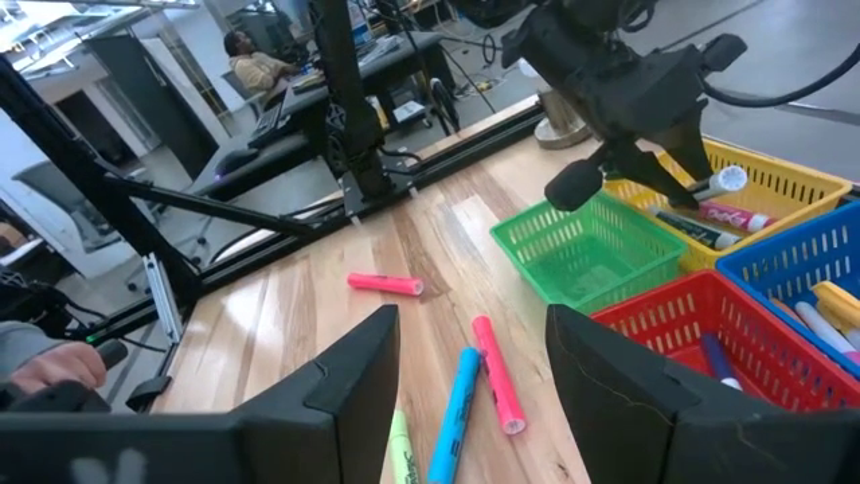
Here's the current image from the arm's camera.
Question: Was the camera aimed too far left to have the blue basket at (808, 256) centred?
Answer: yes

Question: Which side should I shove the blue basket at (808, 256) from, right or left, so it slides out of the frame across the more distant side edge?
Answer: right

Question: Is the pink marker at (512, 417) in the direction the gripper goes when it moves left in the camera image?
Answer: no

